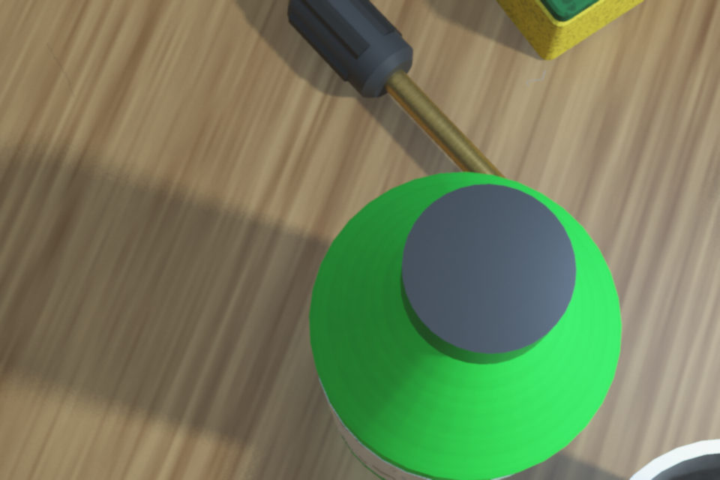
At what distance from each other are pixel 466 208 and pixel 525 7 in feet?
0.621

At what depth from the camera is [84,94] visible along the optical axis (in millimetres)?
376

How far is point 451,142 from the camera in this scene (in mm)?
352

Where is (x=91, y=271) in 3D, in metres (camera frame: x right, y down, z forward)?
(-0.089, 0.011, 0.360)

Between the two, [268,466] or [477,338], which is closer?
[477,338]

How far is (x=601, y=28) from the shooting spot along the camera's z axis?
0.380 meters

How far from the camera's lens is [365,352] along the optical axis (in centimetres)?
21.9

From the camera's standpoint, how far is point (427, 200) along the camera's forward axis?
0.227 m

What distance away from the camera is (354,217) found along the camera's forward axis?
242 mm

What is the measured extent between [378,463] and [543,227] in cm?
10.1

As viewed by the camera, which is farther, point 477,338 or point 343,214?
point 343,214

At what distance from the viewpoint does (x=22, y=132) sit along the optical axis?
14.66 inches

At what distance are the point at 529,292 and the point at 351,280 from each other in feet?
0.162

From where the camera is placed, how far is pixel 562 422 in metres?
0.224

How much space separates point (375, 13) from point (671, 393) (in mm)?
156

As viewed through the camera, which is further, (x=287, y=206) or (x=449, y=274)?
(x=287, y=206)

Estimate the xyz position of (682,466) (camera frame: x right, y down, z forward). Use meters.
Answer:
(0.080, 0.056, 0.270)
